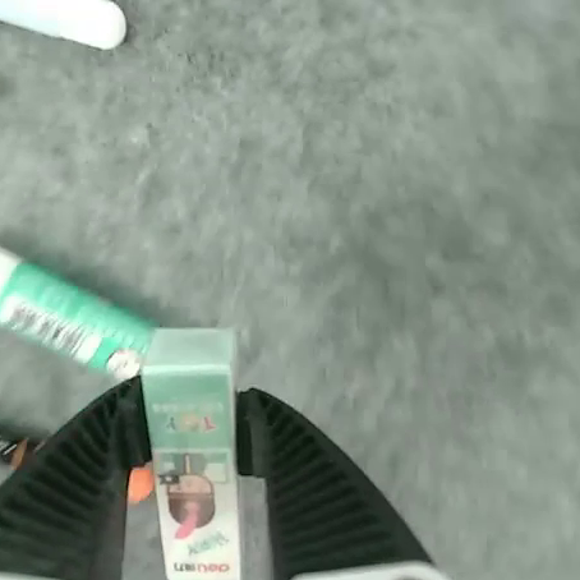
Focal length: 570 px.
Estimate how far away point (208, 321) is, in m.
0.186
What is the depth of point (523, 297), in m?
0.189
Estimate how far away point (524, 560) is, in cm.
23.2
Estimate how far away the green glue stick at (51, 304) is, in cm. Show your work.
Actual size ≈ 1.9 cm
Edges: (34, 340), (64, 280)
Apparent size = √((64 − 34)² + (340 − 280)²) = 67 px
Distance = focal length × actual size ÷ apparent size = 570 × 1.9 ÷ 67 = 16.2 cm
